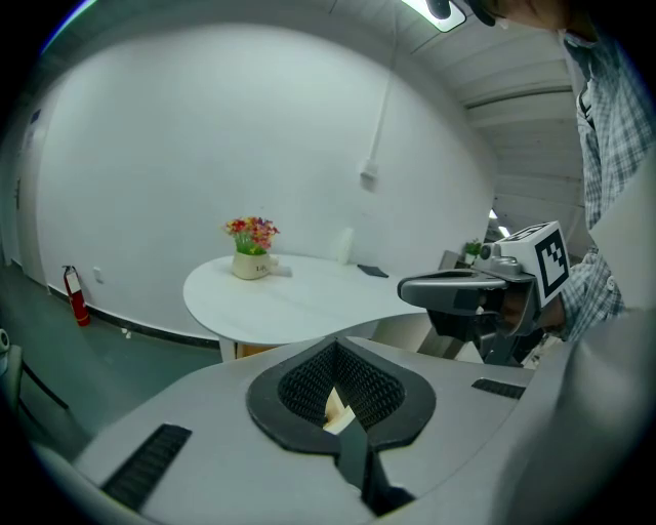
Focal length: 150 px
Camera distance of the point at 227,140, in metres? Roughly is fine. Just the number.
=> 0.55
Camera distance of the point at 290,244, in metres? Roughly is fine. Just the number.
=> 0.82
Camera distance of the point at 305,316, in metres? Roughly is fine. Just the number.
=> 0.36
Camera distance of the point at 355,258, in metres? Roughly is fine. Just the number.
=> 0.97
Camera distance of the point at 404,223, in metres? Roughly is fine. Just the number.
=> 1.00
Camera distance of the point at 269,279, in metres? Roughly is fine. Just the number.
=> 0.49
